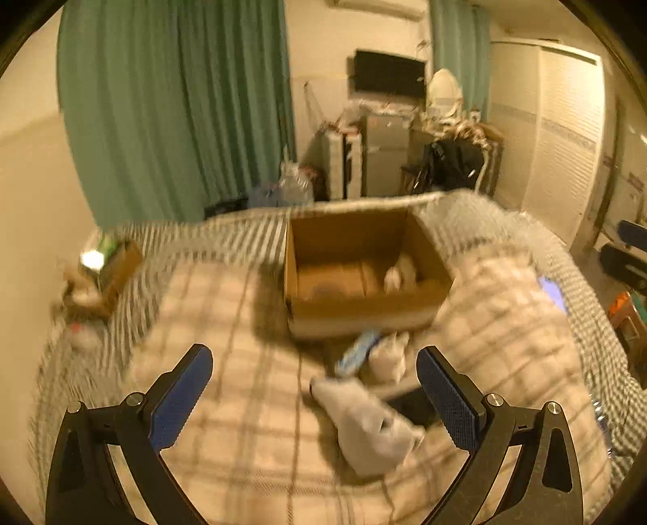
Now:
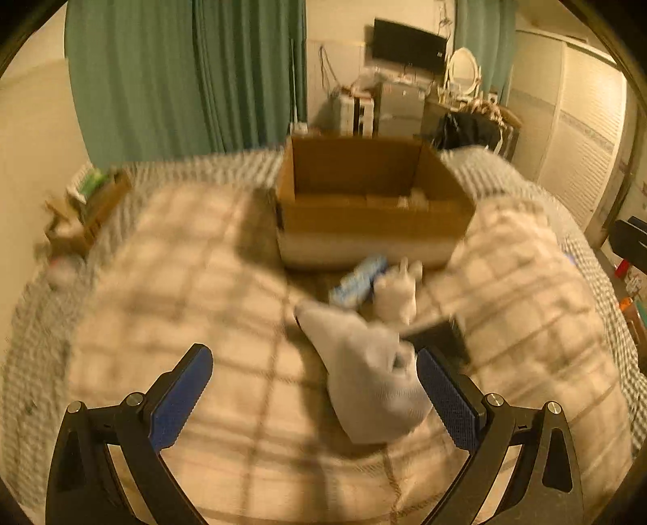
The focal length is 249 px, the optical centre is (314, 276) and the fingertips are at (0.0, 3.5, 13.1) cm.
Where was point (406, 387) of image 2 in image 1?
[390, 440]
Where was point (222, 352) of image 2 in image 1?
[259, 422]
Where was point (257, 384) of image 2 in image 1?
[288, 443]
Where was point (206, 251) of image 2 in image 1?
[230, 337]
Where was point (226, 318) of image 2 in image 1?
[257, 395]
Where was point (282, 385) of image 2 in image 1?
[305, 440]
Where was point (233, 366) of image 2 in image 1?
[269, 431]
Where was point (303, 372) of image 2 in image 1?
[320, 430]
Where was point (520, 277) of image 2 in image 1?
[495, 329]
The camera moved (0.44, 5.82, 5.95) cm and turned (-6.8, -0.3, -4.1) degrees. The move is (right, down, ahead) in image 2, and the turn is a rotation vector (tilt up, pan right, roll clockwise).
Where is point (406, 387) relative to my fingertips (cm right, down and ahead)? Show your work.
Match in image 1: (390, 440)
Lens distortion: too large to triangulate
Depth: about 11.9 cm
Right of the camera: about 5.0 cm
Down from the camera: about 6.1 cm
From the fingertips = (right, down, depth) - fingertips = (5.0, 6.1, 11.9) - (0.0, 3.5, 13.1) = (5.0, 2.6, -1.2) cm
Between the fingers? no
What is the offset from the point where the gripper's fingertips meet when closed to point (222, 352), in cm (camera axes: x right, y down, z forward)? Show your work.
Match in image 1: (259, 422)
Lens distortion: too large to triangulate
Depth: about 16.2 cm
Right of the camera: about -6.5 cm
Down from the camera: about 5.4 cm
From the fingertips = (right, down, depth) - fingertips = (-6.5, 5.4, 16.2) - (0.0, 3.5, 13.1) = (-6.5, 1.9, 3.1) cm
Between the fingers? no
